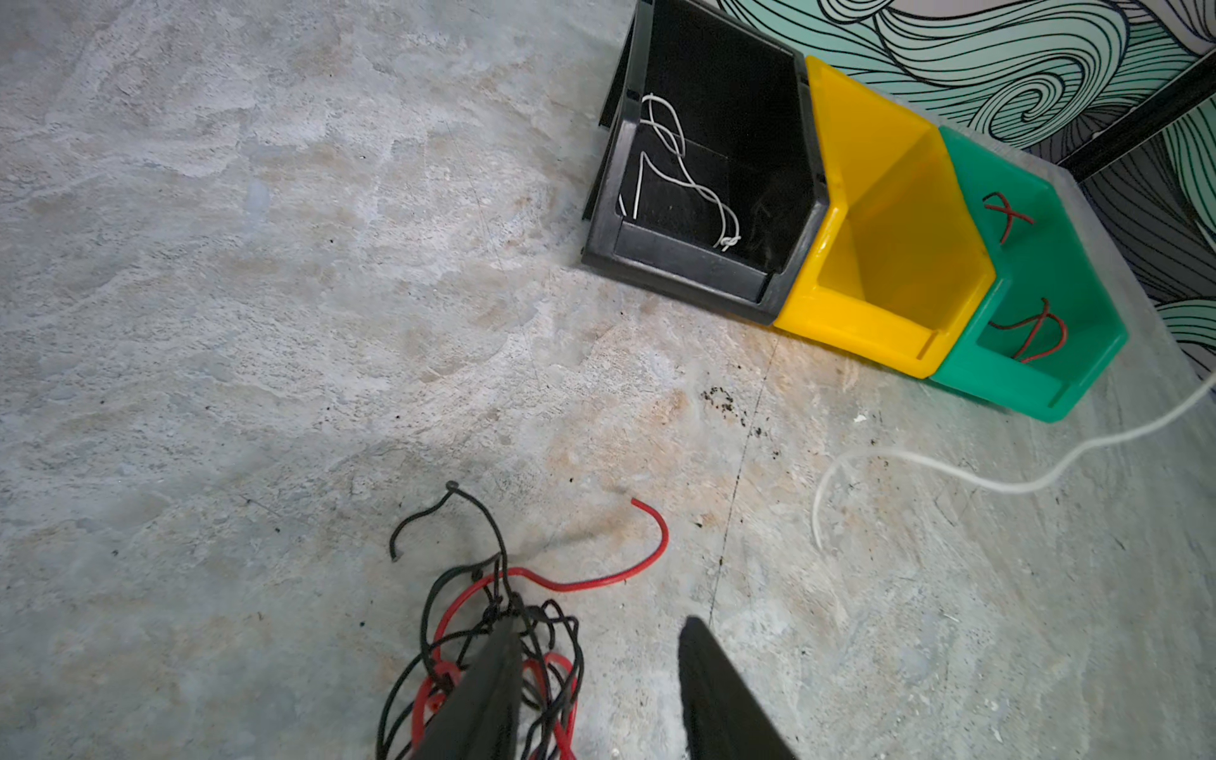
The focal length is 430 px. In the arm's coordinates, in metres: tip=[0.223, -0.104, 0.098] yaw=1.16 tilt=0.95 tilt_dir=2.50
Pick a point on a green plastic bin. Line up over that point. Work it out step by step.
Green plastic bin: pixel (1040, 262)
Spot straight below the gripper: (523, 626)
Error right in the image ~ 0.376 m
Error up in the image ~ 0.231 m
Image right, in the arm's axes = (cos(yaw), sin(yaw)) = (cos(1.16), sin(1.16)) = (0.399, 0.917)
Image up, in the arm's axes = (-sin(yaw), cos(yaw)) = (-0.917, 0.399)
Move = error right * image right + error up * image up = 0.376 * (0.399, 0.917) + 0.231 * (-0.917, 0.399) = (-0.062, 0.437) m
New position = tip + move = (0.223, -0.104) + (-0.062, 0.437) = (0.161, 0.333) m
Distance to move = sqrt((-0.062)**2 + 0.437**2) = 0.441 m
Already lined up (within 0.02 m)? 0.441 >= 0.02, so no
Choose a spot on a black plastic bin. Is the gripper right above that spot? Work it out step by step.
Black plastic bin: pixel (728, 75)
Spot straight below the gripper: (523, 626)
Error right in the image ~ 0.111 m
Error up in the image ~ 0.320 m
Image right, in the arm's axes = (cos(yaw), sin(yaw)) = (cos(1.16), sin(1.16)) = (0.399, 0.917)
Image up, in the arm's axes = (-sin(yaw), cos(yaw)) = (-0.917, 0.399)
Move = error right * image right + error up * image up = 0.111 * (0.399, 0.917) + 0.320 * (-0.917, 0.399) = (-0.249, 0.229) m
New position = tip + move = (0.223, -0.104) + (-0.249, 0.229) = (-0.026, 0.125) m
Distance to move = sqrt((-0.249)**2 + 0.229**2) = 0.338 m
Lined up (within 0.02 m)? 0.338 >= 0.02, so no
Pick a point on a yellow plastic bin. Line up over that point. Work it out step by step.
Yellow plastic bin: pixel (897, 275)
Spot straight below the gripper: (523, 626)
Error right in the image ~ 0.252 m
Error up in the image ~ 0.209 m
Image right, in the arm's axes = (cos(yaw), sin(yaw)) = (cos(1.16), sin(1.16)) = (0.399, 0.917)
Image up, in the arm's axes = (-sin(yaw), cos(yaw)) = (-0.917, 0.399)
Move = error right * image right + error up * image up = 0.252 * (0.399, 0.917) + 0.209 * (-0.917, 0.399) = (-0.091, 0.314) m
New position = tip + move = (0.223, -0.104) + (-0.091, 0.314) = (0.132, 0.210) m
Distance to move = sqrt((-0.091)**2 + 0.314**2) = 0.327 m
Already lined up (within 0.02 m)? 0.327 >= 0.02, so no
